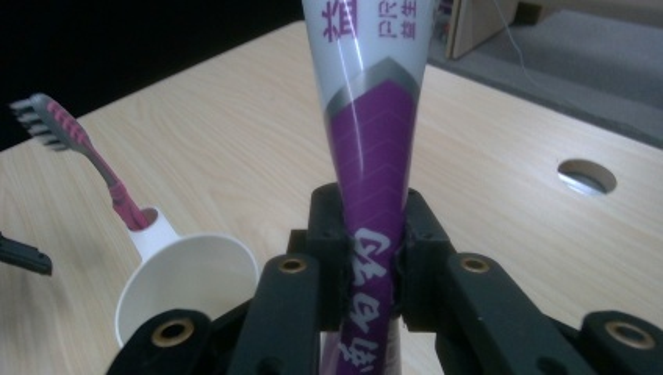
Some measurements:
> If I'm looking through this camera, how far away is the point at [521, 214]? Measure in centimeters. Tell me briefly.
The distance from the camera to the point at [521, 214] is 31.0 centimeters.
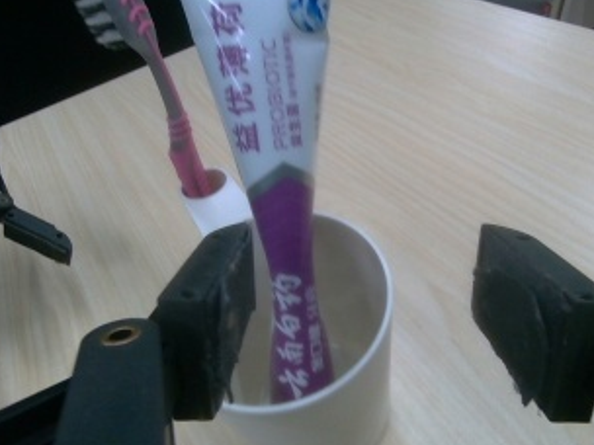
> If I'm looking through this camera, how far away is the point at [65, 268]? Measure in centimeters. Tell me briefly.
The distance from the camera to the point at [65, 268] is 30.7 centimeters.
